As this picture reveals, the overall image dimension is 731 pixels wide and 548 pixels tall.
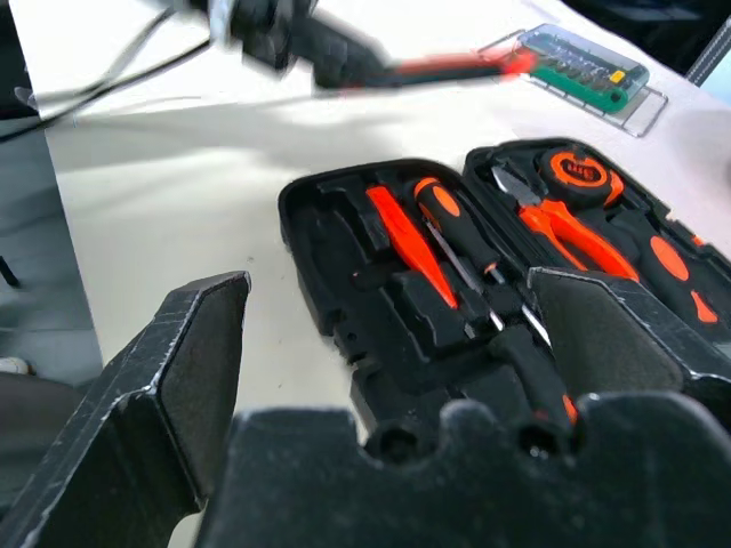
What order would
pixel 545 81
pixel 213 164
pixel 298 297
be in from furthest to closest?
pixel 545 81
pixel 213 164
pixel 298 297

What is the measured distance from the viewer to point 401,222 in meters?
0.30

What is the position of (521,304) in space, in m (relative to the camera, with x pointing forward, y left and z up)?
(0.270, -0.097, -0.019)

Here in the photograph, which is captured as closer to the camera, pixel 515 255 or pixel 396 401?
pixel 396 401

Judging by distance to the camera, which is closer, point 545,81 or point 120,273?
point 120,273

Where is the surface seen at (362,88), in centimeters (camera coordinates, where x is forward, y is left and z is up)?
(29.5, -0.2, 12.1)

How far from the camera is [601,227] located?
12.89 inches

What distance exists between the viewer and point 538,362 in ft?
0.81

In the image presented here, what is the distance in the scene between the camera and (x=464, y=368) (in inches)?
9.55

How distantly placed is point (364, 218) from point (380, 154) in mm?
115

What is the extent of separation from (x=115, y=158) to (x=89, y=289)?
0.12 metres

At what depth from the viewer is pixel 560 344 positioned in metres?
0.09

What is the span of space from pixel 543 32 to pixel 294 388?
60.5 centimetres

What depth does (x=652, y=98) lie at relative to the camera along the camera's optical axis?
0.58m

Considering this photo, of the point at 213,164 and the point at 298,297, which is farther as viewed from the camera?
the point at 213,164

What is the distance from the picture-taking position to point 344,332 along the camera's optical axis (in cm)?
24.3

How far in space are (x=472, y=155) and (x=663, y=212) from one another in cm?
15.4

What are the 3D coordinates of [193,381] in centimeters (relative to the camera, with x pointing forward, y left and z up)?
(6.6, 2.4, -1.6)

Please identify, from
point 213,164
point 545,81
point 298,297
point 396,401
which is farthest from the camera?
point 545,81

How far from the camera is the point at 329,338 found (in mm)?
258

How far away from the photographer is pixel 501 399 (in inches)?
9.11

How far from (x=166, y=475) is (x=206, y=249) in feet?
0.79

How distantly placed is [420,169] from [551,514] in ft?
1.03
